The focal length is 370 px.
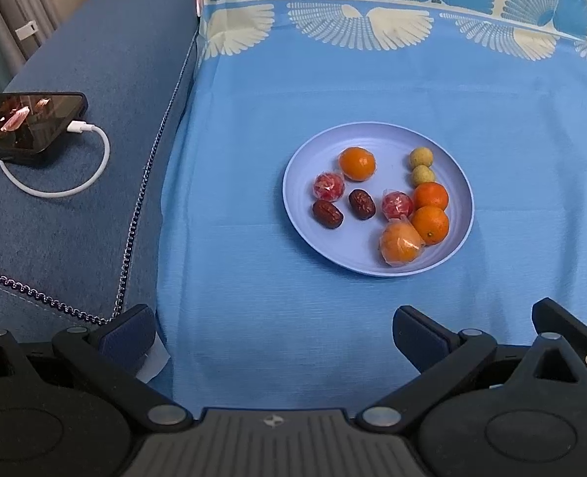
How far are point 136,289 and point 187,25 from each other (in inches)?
17.12

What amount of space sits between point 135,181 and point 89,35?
21.0cm

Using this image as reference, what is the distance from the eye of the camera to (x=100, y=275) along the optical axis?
0.854ft

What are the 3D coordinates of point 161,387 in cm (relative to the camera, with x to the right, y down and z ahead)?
(-10.9, 12.7, 27.6)

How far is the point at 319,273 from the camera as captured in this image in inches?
13.35

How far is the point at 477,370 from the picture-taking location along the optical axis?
79 mm

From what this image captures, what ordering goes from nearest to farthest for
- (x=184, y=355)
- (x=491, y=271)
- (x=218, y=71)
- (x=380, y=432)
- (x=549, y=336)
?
1. (x=380, y=432)
2. (x=549, y=336)
3. (x=184, y=355)
4. (x=491, y=271)
5. (x=218, y=71)

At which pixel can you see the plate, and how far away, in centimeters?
(322,251), 32.7 centimeters

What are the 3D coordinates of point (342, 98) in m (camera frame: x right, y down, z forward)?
(0.068, -0.191, 0.474)

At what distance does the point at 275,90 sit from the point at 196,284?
305mm

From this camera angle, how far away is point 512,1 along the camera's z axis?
0.542 metres

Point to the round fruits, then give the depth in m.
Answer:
[430, 224], 0.327 m

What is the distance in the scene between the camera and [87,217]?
0.841ft

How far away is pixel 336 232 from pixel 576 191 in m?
0.329

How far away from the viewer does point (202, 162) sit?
41.5 centimetres

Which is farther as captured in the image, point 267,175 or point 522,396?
point 267,175

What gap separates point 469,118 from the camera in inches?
17.44

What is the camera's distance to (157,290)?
31.9cm

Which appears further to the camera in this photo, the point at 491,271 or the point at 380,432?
the point at 491,271
